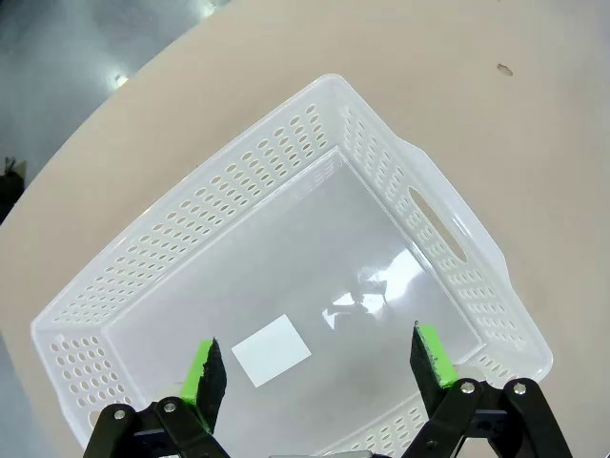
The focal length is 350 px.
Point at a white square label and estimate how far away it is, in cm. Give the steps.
Pixel: (272, 348)
Edge pixels: (258, 331), (284, 371)
Size in the image = √((284 − 258)² + (371 − 331)²) = 48 px
Actual size ≈ 3.5 cm
Distance from the camera = focal length × actual size ÷ size in the image = 350 × 3.5 ÷ 48 = 25.5 cm
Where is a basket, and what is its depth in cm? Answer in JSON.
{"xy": [434, 182], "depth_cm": 16.9}
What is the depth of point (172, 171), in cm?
27.5
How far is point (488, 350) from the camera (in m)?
0.21
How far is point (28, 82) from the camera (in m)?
1.51
